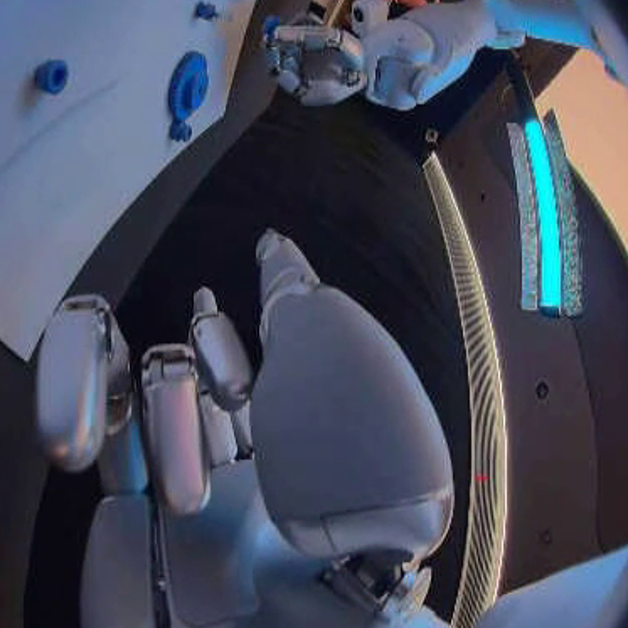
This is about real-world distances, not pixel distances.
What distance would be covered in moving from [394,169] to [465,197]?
63.5cm

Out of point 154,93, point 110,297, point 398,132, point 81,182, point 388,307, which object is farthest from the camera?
point 398,132

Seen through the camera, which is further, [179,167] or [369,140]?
[369,140]

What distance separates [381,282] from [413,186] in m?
1.161

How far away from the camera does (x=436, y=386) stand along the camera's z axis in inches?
39.38

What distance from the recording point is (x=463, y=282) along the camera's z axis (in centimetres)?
139.3

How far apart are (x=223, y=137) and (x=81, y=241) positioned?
14.18 inches

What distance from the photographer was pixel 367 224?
1.136 meters

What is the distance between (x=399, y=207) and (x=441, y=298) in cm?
53.7

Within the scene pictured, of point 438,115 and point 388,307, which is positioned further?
point 438,115

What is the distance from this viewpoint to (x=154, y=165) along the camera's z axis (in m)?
0.188

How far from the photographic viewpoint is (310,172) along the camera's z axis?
107.1 centimetres

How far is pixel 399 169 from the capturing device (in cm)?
173.3

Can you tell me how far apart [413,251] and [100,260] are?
4.626ft

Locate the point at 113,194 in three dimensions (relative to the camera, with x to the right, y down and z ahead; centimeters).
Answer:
(-17.4, -9.0, 14.0)

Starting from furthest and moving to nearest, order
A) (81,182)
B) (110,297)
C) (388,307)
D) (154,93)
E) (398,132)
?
1. (398,132)
2. (388,307)
3. (110,297)
4. (154,93)
5. (81,182)

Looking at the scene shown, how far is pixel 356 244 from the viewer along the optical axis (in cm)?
102.8

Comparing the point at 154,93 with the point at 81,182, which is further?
the point at 154,93

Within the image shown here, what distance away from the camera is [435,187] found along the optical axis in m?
1.946

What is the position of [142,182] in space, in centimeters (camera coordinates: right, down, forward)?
(-17.5, -11.5, 17.9)

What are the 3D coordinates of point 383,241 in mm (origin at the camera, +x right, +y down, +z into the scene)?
(364, -300, 1152)

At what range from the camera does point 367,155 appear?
1507 millimetres

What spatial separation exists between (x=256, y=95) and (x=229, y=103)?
181 mm
